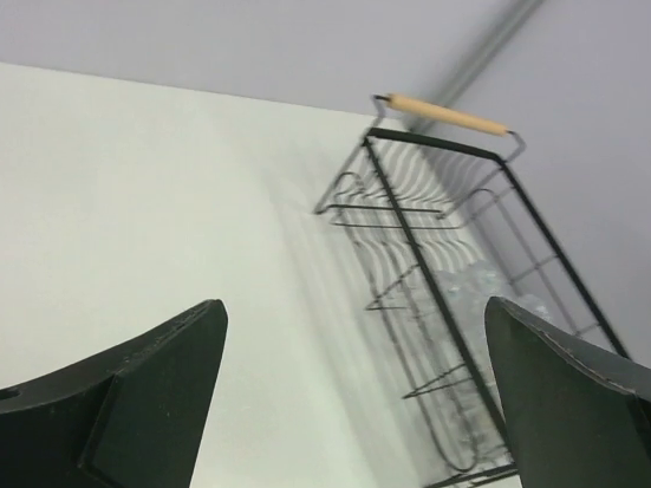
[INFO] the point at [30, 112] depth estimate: 53.8 centimeters.
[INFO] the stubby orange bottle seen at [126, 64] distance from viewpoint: Stubby orange bottle not found.
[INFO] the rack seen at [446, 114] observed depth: 62.1 centimeters.
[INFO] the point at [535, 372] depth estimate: 10.4 centimeters.
